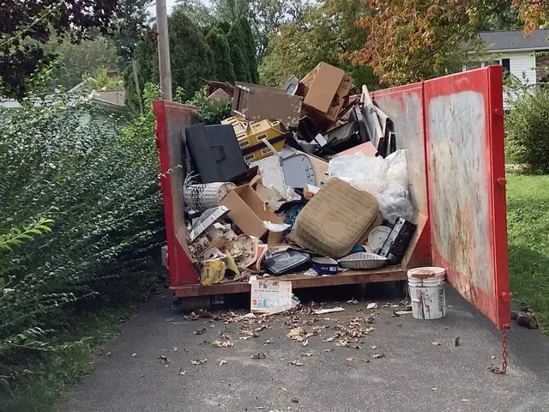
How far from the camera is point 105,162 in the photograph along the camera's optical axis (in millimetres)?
5926

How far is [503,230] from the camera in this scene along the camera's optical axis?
159 inches

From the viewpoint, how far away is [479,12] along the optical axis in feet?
30.3

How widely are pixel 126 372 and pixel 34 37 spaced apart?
3247 millimetres

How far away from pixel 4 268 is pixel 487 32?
120 feet

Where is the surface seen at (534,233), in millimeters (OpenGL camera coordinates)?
(3213, -344, -8211)

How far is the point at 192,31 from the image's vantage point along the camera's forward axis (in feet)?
69.4

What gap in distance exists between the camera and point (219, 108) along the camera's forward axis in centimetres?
812

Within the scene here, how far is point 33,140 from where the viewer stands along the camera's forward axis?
4.95m

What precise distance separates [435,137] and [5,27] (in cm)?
377

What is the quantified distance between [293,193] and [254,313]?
1.68m

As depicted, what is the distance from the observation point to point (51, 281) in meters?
4.43

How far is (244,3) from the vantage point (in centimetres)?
5484

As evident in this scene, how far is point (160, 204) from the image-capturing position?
7363 mm

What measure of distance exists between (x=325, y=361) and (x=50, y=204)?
2228 millimetres

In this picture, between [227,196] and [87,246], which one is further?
[227,196]

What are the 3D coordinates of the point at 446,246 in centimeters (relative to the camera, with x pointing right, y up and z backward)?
(139, -33, -538)

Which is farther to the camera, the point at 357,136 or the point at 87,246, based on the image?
the point at 357,136

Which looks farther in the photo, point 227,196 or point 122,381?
point 227,196

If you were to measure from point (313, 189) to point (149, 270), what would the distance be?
2.11 metres

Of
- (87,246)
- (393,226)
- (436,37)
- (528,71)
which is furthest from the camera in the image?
(528,71)

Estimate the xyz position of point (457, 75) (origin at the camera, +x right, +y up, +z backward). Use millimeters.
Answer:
(1275, 905, -4633)

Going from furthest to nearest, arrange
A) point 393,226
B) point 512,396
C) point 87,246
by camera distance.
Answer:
point 393,226, point 87,246, point 512,396
